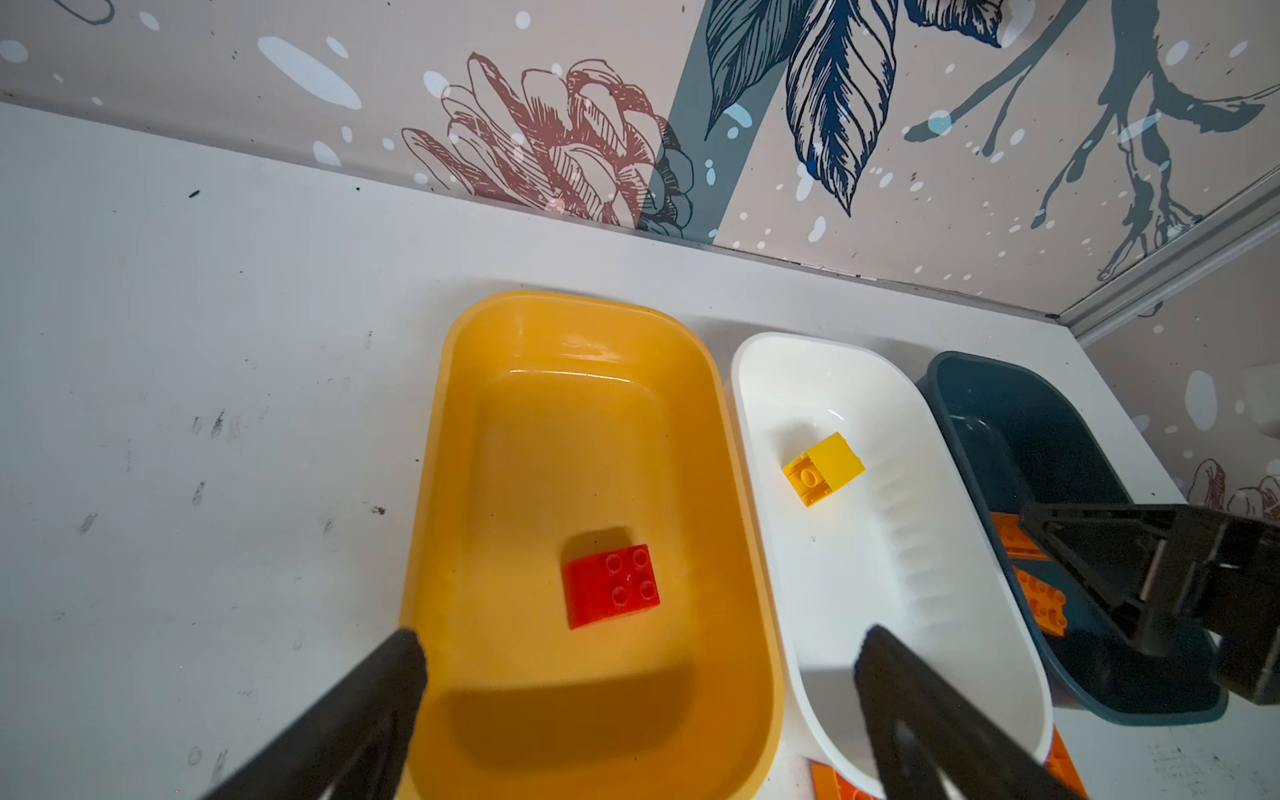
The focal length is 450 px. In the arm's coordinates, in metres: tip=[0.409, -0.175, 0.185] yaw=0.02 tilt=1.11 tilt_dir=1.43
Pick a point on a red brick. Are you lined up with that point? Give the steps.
Red brick: at (610, 586)
Going straight down, the gripper lands at: (534, 693)
Error right in the picture ~ 0.032 m
Error up in the picture ~ 0.045 m
Picture right, in the arm's axes = (cos(yaw), sin(yaw)) = (cos(0.02), sin(0.02)) = (1.000, 0.020)
Picture up, in the arm's axes = (-sin(yaw), cos(yaw)) = (-0.020, 1.000)
Move = error right * picture right + error up * picture up = 0.032 * (1.000, 0.020) + 0.045 * (-0.020, 1.000) = (0.031, 0.046) m
Goal = tip + move = (0.409, -0.175) + (0.031, 0.046) = (0.440, -0.129) m
Distance to move = sqrt(0.031**2 + 0.046**2) = 0.055 m
Lined up (within 0.02 m)? 0.055 >= 0.02, so no
